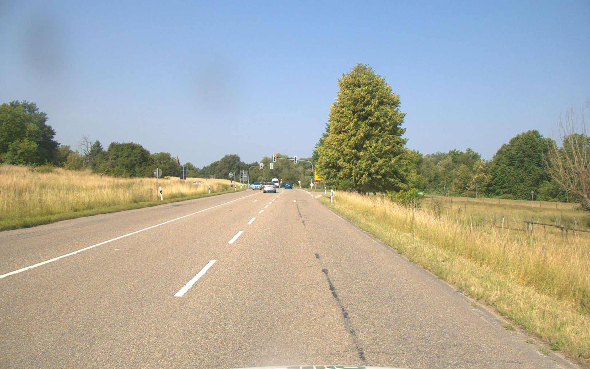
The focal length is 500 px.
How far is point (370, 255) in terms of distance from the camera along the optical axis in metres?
10.6

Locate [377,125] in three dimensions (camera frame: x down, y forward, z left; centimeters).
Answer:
(-553, 5161, -808)

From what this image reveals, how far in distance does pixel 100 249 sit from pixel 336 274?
5.50 meters

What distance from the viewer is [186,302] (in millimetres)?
6232

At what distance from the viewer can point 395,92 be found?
5356 centimetres

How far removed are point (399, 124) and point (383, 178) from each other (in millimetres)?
6694

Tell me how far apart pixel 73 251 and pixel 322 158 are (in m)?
42.3

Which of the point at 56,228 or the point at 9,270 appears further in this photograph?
the point at 56,228

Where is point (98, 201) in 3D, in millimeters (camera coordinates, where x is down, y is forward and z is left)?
(1073, 28464, 11558)

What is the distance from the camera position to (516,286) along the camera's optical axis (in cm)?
791

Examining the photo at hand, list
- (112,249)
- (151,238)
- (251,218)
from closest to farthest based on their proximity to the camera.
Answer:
(112,249) → (151,238) → (251,218)

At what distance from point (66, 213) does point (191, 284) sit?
47.1 ft

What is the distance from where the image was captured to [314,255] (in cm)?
1042

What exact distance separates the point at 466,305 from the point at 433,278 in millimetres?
1919

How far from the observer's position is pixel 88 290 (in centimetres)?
681

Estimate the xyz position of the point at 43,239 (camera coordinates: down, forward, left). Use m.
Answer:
(1.39, 12.49, 6.45)

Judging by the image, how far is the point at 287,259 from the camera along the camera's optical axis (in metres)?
9.87

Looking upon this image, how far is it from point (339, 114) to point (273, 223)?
1388 inches

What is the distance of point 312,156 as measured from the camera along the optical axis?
200 feet

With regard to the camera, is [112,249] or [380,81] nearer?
[112,249]

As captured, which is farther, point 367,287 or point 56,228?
point 56,228

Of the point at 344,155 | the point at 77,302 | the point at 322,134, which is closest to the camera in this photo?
the point at 77,302

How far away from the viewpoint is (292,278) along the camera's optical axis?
7.96 m
